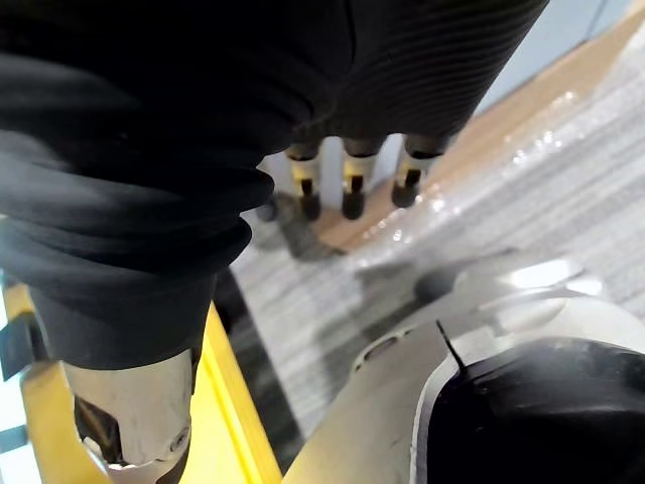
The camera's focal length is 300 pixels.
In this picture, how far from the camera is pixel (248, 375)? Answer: 67.2cm.
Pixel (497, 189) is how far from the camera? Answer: Close to 52.2cm.
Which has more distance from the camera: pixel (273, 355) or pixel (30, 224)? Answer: Farther: pixel (273, 355)
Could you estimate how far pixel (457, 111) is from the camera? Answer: Approximately 9.6cm.
